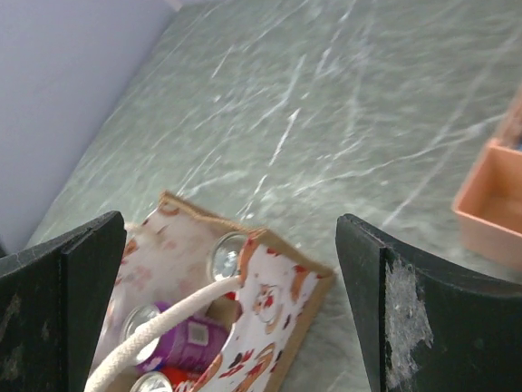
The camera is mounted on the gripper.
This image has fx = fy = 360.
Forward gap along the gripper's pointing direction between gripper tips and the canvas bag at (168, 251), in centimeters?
Approx. 10.1cm.
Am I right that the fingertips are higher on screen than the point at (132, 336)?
Yes.
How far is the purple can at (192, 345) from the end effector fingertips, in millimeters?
About 259mm.
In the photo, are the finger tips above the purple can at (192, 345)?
Yes.
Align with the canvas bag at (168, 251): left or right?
For the canvas bag at (168, 251), it's left.
